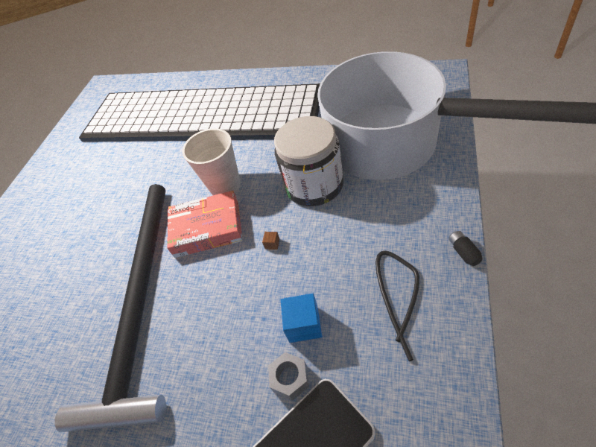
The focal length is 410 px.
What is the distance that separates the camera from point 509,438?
98.9cm

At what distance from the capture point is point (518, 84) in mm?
1728

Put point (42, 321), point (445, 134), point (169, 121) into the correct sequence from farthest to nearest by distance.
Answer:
point (169, 121) → point (445, 134) → point (42, 321)

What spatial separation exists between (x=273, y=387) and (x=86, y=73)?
2557 millimetres

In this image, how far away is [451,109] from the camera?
1.677ft

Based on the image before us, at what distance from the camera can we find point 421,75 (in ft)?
1.949

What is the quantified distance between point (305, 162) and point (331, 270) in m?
0.137

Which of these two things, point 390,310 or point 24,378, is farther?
point 24,378

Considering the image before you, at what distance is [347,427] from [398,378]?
0.071 m

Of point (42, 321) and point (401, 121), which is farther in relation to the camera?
point (401, 121)

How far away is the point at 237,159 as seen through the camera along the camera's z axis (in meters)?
0.657

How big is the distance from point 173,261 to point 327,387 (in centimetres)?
26.8

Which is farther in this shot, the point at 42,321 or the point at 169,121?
the point at 169,121

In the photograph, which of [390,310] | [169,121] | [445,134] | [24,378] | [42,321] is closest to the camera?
[390,310]

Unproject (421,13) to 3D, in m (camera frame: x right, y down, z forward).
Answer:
(0.660, -1.126, 2.187)

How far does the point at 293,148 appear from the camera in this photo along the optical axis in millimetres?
508

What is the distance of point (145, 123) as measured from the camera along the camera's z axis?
72.8 centimetres

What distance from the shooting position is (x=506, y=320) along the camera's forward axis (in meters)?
1.155

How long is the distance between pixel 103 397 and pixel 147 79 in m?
0.646

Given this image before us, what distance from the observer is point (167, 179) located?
2.151ft

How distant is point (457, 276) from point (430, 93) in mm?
279

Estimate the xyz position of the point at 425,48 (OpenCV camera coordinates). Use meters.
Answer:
(0.623, -0.855, 1.992)

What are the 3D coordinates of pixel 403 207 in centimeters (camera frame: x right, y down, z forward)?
(14.1, -2.1, 54.6)
